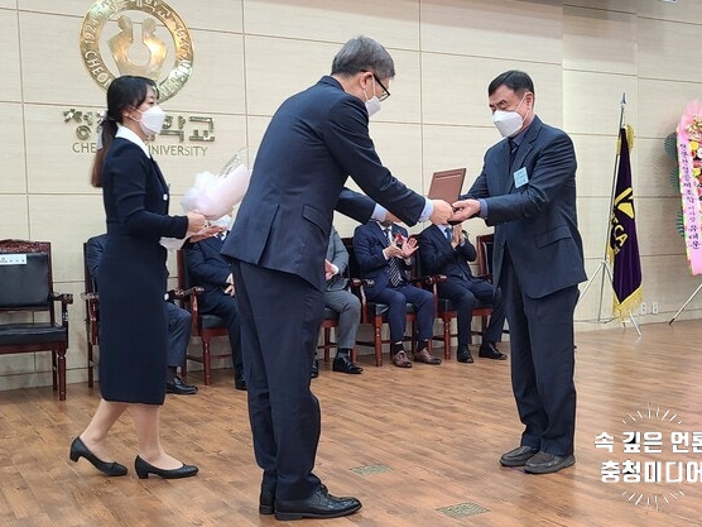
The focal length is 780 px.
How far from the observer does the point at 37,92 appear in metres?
5.29

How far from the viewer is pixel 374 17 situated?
21.3ft

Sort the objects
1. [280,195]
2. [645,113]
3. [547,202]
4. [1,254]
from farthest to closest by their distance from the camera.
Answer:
[645,113], [1,254], [547,202], [280,195]

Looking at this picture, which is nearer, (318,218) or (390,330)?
(318,218)

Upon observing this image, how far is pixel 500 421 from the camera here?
3835mm

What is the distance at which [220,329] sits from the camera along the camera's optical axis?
5131mm

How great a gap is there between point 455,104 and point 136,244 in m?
4.58

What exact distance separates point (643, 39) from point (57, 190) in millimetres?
5979

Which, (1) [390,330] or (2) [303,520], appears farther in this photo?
(1) [390,330]

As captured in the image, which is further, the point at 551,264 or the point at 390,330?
the point at 390,330

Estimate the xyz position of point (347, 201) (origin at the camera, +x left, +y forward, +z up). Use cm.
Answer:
(1, 279, 22)

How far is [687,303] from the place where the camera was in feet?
26.6

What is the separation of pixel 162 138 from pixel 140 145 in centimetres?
296

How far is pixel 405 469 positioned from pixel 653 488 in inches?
35.6

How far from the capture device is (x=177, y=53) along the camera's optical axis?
18.7ft

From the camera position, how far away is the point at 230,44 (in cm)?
590

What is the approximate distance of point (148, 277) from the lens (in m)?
2.83

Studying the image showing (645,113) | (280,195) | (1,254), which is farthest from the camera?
(645,113)

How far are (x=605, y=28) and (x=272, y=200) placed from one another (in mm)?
6378

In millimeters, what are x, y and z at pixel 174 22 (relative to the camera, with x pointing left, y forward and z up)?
(1288, 5703, 1763)

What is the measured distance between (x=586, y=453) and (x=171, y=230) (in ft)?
6.19

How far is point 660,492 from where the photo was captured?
2673 millimetres

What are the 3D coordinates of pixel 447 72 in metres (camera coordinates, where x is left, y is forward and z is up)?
(-0.84, 6.81, 1.66)
